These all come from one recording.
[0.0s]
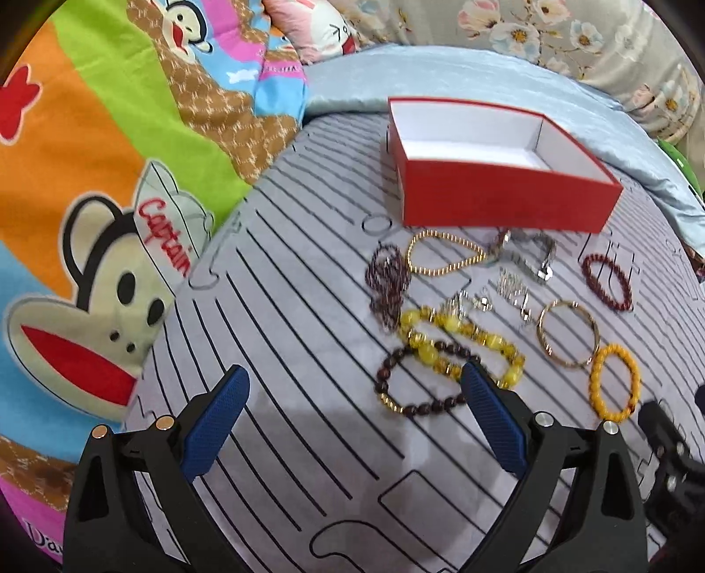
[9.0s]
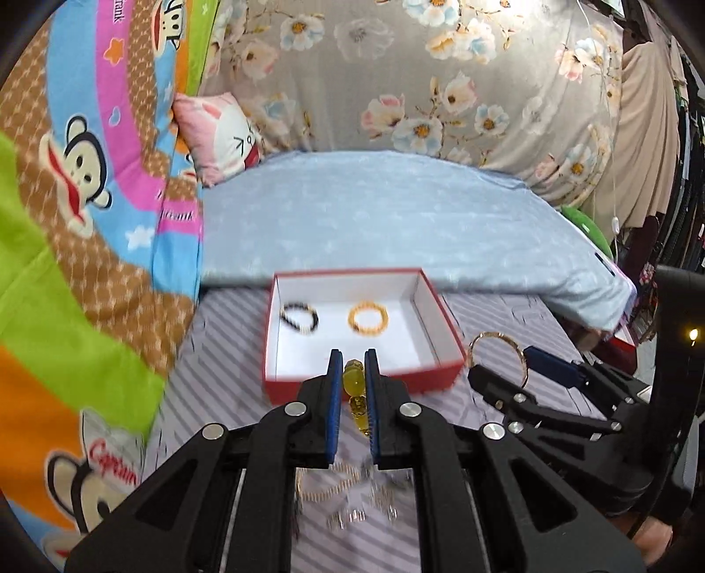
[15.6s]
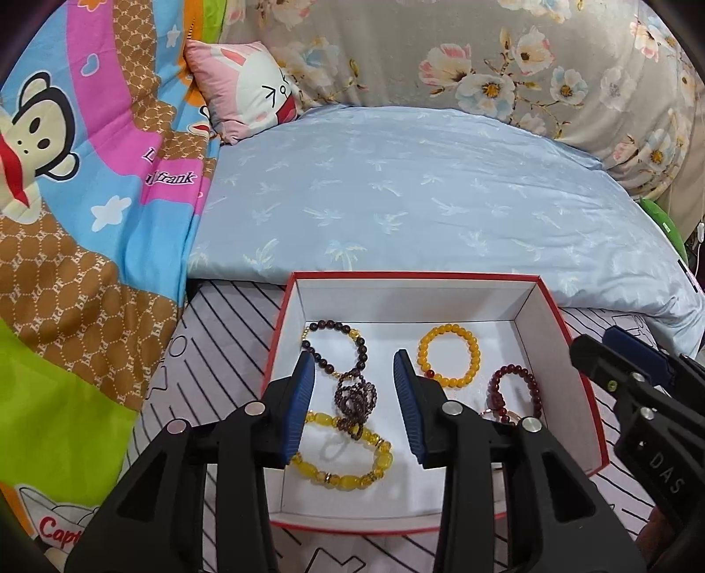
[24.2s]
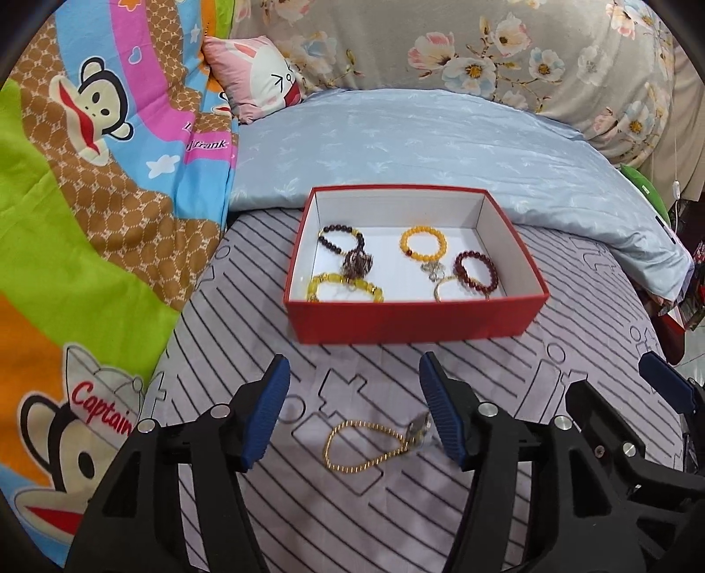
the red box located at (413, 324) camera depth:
22 centimetres
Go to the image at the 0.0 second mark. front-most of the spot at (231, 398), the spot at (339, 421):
The spot at (231, 398)
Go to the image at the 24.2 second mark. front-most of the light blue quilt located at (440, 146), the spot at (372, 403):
The spot at (372, 403)
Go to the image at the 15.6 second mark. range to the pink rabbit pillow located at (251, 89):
55 centimetres
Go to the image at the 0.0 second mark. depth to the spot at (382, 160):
29 centimetres
